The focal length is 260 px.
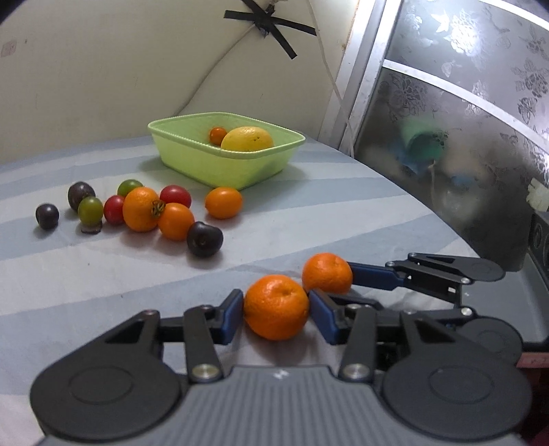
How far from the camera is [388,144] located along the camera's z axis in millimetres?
565

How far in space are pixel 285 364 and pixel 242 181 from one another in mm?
192

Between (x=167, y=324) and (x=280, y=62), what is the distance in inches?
21.88

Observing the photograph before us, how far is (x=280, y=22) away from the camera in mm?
387

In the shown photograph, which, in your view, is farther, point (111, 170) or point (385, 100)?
point (385, 100)

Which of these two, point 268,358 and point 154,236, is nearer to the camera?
point 268,358

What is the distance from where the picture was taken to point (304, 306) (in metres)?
0.14

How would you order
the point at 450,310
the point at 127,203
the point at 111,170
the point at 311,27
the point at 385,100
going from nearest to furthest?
1. the point at 450,310
2. the point at 127,203
3. the point at 111,170
4. the point at 311,27
5. the point at 385,100

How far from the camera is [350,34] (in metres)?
0.48

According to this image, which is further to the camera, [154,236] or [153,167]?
[153,167]

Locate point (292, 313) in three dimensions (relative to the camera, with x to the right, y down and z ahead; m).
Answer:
(0.007, 0.043, 0.138)

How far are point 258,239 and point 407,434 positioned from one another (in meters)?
0.20

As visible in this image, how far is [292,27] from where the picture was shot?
40.7cm

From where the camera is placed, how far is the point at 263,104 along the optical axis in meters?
0.51

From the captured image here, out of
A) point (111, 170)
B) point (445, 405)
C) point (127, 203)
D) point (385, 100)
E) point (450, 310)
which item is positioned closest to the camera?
point (445, 405)

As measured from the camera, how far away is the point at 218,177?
25.9 centimetres

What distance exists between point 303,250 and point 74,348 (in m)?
0.20

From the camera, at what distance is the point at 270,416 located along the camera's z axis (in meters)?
0.04

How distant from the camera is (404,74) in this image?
461 millimetres

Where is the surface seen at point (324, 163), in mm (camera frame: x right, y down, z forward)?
(76, -125, 426)

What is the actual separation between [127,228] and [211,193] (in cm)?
8.2

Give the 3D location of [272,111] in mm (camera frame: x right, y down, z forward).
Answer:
(-18, -285, 537)

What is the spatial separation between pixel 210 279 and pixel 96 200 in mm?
125
